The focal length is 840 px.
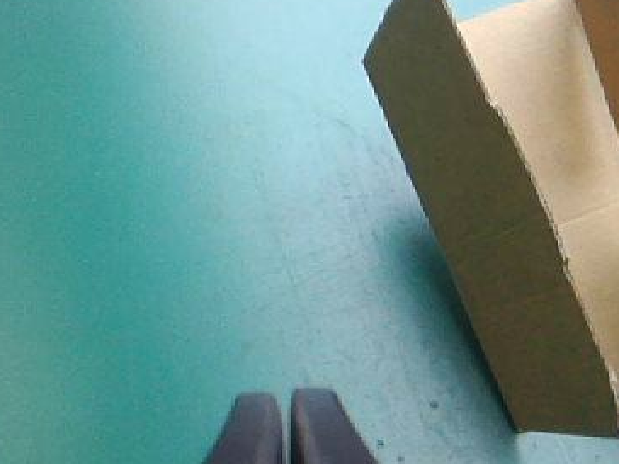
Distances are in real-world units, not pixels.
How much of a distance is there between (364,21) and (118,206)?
0.183 meters

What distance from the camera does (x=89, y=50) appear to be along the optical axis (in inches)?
20.08

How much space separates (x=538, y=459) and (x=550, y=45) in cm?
19.0

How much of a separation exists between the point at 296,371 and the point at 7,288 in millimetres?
158

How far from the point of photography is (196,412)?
381 mm

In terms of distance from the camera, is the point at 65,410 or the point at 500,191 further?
the point at 65,410

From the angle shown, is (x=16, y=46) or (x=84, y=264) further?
(x=16, y=46)

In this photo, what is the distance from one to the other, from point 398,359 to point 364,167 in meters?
0.111

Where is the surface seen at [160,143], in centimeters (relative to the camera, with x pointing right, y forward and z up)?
(-8.3, 46.6, 5.0)

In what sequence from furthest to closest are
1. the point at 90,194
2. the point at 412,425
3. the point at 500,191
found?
the point at 90,194 → the point at 412,425 → the point at 500,191

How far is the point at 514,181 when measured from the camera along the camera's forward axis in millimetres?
294

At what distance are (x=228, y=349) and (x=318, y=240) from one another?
7.2cm

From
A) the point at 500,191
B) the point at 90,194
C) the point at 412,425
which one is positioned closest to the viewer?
the point at 500,191

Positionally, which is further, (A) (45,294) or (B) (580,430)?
(A) (45,294)

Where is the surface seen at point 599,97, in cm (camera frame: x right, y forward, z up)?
(13.6, 40.4, 6.3)

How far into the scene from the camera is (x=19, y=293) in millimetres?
423

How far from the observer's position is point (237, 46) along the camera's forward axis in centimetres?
50.0

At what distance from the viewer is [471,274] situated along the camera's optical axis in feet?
1.147

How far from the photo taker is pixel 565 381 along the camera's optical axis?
31.1cm

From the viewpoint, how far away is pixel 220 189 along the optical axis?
446mm

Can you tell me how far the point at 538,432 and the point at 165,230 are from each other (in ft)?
0.674

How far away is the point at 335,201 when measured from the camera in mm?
435

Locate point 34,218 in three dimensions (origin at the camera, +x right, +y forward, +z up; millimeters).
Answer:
(-148, 447, 7)
